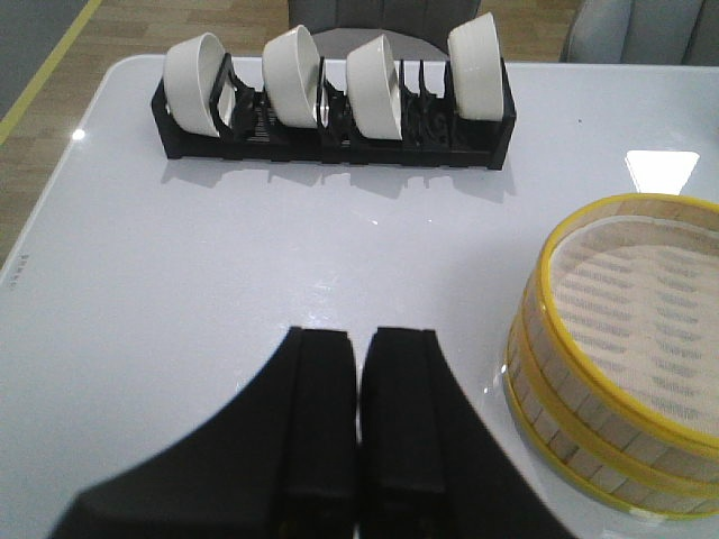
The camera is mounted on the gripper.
Compute the depth difference, the spot at pixel column 594, row 66 minus the spot at pixel column 572, row 355.
~451 mm
Estimate how far from the lens the spot at pixel column 627, row 518 is.
~412 mm
Measure how much further back the spot at pixel column 412, row 183 is relative to the spot at pixel column 174, row 309.
~120 mm
